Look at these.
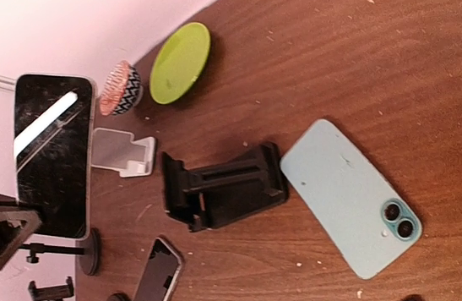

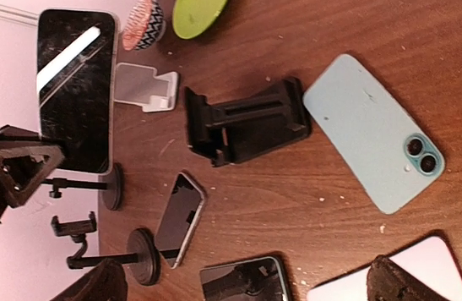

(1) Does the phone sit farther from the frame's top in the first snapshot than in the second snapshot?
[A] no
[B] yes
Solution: [B]
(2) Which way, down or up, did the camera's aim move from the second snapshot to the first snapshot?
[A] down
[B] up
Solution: [B]
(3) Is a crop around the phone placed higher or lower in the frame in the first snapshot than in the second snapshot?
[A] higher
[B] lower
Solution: [B]
